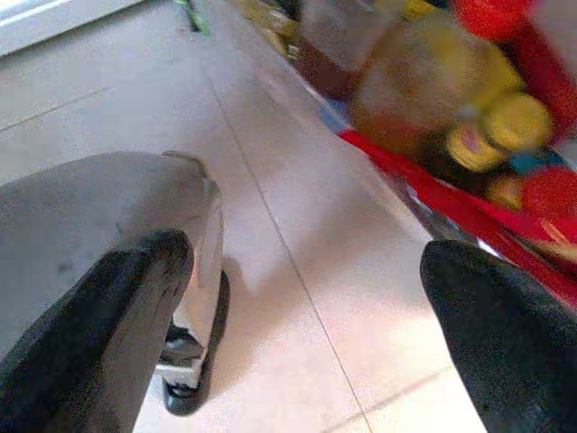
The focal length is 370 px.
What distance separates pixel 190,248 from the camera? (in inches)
Approximately 4.2 in.
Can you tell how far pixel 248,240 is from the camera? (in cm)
Approximately 56.8 cm.
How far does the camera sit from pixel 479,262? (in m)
Approximately 0.077 m.
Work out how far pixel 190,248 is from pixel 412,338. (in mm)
Approximately 520 mm.
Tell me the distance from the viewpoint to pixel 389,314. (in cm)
Approximately 54.9 cm.
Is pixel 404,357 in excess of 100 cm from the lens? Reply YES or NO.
NO.
